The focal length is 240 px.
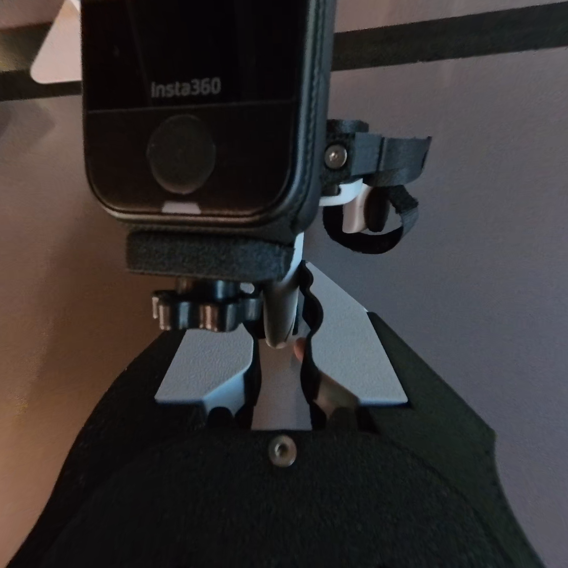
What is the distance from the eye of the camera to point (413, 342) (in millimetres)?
143

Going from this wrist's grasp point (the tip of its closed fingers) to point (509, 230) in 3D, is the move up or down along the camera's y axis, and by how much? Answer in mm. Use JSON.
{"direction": "up", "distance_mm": 20}

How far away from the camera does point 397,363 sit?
73 mm

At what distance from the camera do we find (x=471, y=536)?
3.9cm

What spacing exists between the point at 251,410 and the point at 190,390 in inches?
3.73

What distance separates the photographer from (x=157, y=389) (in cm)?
6.5

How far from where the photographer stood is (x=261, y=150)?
43 mm

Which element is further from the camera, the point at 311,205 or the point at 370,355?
the point at 370,355

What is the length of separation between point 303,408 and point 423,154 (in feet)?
0.48

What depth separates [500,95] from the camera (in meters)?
0.18

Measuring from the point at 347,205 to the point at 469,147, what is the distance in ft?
0.42

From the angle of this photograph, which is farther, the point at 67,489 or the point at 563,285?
the point at 563,285

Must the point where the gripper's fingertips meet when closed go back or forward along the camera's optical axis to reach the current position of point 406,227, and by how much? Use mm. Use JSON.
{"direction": "back", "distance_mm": 33}

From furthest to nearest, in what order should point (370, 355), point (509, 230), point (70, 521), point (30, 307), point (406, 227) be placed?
1. point (30, 307)
2. point (509, 230)
3. point (406, 227)
4. point (370, 355)
5. point (70, 521)

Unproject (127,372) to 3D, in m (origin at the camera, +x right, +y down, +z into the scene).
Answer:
(-0.046, 0.026, 0.069)

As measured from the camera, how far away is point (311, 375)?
7.2 cm

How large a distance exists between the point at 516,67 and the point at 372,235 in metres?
0.19

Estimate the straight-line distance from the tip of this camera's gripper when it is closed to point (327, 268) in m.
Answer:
0.03

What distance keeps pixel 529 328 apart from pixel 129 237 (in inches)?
7.75

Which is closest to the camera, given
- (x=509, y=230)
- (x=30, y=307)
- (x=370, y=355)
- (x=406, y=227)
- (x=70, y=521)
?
(x=70, y=521)

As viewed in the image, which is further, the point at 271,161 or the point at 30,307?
the point at 30,307

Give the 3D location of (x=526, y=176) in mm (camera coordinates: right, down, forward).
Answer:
(161, -72, 159)

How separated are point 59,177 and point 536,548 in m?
0.42

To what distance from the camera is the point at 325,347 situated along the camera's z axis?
7.8 centimetres

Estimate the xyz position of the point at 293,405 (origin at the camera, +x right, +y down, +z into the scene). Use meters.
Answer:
(0.006, 0.074, 0.145)

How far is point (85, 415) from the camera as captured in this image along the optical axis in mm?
163

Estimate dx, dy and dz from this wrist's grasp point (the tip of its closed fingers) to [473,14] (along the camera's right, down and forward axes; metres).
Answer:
(0.159, -0.211, 0.047)
